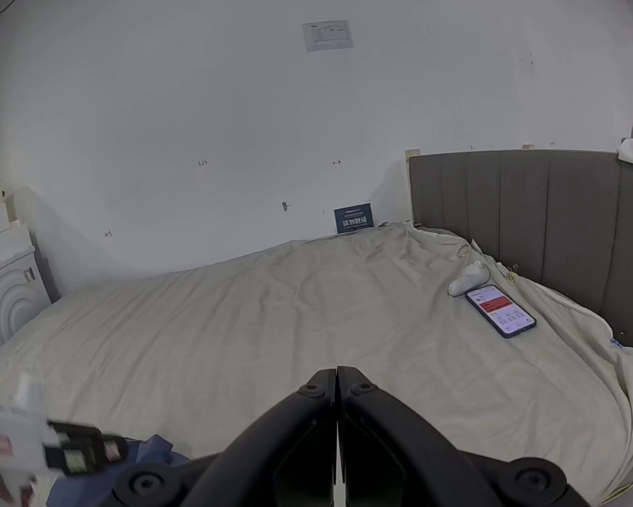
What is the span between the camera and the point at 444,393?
332mm

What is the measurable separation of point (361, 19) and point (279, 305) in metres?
1.347

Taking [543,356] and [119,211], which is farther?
[119,211]

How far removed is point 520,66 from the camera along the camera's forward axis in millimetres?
1075

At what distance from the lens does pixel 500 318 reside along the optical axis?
16.77 inches

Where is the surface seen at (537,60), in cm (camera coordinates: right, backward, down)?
(138.8, -105.5, -125.8)

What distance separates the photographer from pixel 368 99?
1.132 m

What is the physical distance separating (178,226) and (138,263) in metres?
0.334

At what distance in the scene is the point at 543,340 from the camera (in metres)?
0.341

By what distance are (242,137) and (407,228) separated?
2.705 ft

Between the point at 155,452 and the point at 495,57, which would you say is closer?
the point at 155,452

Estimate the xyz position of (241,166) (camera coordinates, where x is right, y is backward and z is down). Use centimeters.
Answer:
(-34.6, -118.5, -39.4)

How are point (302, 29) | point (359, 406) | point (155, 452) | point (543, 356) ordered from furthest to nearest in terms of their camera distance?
point (302, 29), point (543, 356), point (155, 452), point (359, 406)

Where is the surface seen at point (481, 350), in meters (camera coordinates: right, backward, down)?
(0.274, -0.382, 0.165)

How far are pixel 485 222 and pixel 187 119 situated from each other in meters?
1.281

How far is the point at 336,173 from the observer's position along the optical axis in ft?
4.024

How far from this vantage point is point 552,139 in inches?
48.08

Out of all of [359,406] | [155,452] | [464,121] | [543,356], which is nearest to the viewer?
[359,406]

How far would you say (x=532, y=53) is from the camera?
1.040m

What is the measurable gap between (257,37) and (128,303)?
1279 millimetres

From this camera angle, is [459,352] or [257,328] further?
[257,328]

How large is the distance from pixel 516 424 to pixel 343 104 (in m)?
1.283

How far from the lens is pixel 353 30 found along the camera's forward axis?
3.349 ft
